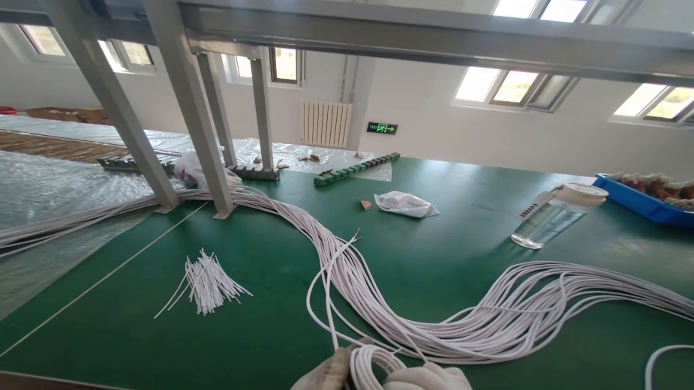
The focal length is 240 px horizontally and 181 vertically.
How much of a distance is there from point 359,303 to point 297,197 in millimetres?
501

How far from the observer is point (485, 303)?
0.384m

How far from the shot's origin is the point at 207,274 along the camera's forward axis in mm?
382

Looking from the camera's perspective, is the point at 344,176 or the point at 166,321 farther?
the point at 344,176

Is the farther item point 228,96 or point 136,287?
point 228,96

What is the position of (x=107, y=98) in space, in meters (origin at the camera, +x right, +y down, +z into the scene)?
(-0.401, -0.210, 0.419)

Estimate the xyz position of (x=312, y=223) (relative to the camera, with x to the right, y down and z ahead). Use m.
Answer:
(-0.080, 0.088, 0.538)

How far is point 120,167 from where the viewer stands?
763 mm

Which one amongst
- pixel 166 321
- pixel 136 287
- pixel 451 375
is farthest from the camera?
pixel 136 287

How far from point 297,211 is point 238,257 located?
199 millimetres

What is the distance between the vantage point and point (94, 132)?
1.080 meters

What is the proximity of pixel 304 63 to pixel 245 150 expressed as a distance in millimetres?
1988

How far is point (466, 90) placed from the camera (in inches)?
117.55

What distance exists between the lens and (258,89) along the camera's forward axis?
680 mm

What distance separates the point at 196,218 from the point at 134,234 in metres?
0.126

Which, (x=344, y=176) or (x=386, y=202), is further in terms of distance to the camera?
(x=344, y=176)

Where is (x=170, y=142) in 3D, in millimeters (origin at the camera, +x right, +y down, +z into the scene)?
(-790, -307, 1087)

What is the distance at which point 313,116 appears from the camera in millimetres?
2941

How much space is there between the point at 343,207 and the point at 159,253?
1.527 feet

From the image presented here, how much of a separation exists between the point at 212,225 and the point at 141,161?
21.9cm

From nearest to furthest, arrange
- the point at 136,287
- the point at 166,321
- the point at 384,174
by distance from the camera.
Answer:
the point at 166,321
the point at 136,287
the point at 384,174

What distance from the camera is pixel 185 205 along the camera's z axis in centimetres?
59.9

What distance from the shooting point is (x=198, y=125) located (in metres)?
0.438
